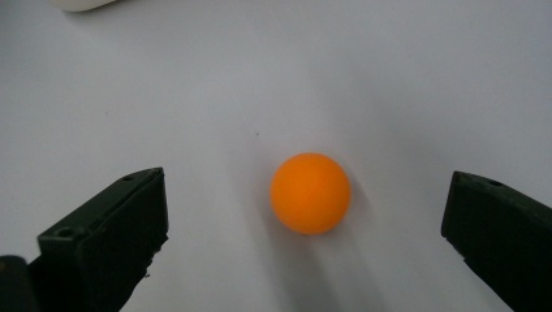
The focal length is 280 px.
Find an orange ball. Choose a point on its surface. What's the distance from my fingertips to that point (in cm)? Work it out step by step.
Where the fingertips would meet: at (297, 172), depth ≈ 11.2 cm
Orange ball: at (311, 186), depth ≈ 12.6 cm
Ahead = object depth − fingertip depth = 12.6 − 11.2 = 1.4 cm
Right of the fingertips ≈ 0.7 cm
Down from the fingertips ≈ 0.7 cm
Straight-line distance = √(ahead² + right² + down²) = √(1.4² + 0.7² + 0.7²) = 1.7 cm
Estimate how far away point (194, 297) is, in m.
0.148
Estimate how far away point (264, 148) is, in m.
0.174
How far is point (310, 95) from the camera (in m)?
0.185
